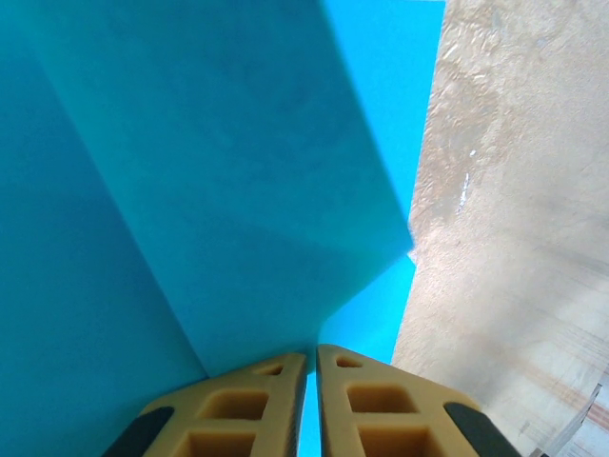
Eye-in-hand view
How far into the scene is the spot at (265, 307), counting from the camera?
0.075 metres, roughly.
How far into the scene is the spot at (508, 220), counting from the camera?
0.136 metres, roughly.
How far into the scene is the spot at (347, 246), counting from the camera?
0.084 metres, roughly.
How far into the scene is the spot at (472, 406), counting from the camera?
0.063 metres, roughly.
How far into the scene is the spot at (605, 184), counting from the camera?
0.193 metres, roughly.
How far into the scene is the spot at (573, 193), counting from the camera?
0.168 metres, roughly.
